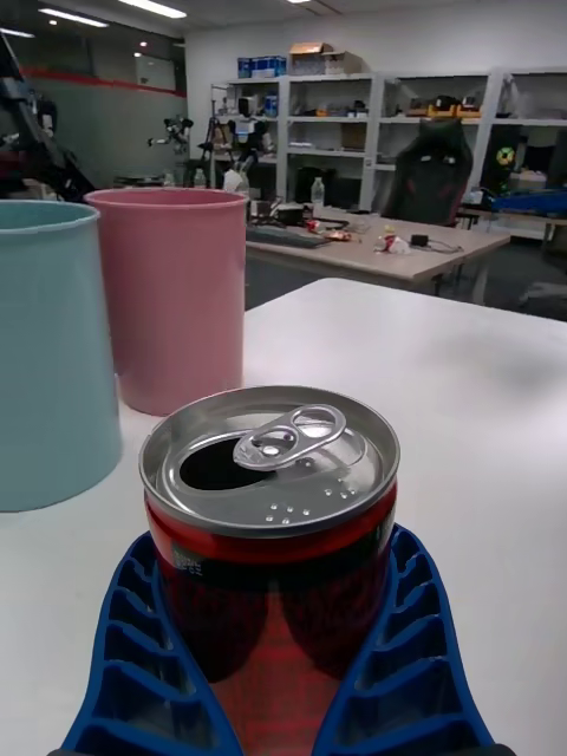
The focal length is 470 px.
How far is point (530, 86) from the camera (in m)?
5.382
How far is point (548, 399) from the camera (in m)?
0.577
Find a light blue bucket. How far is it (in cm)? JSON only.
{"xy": [58, 399], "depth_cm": 35.4}
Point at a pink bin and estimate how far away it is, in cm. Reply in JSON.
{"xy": [174, 281], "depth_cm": 44.0}
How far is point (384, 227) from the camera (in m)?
2.299
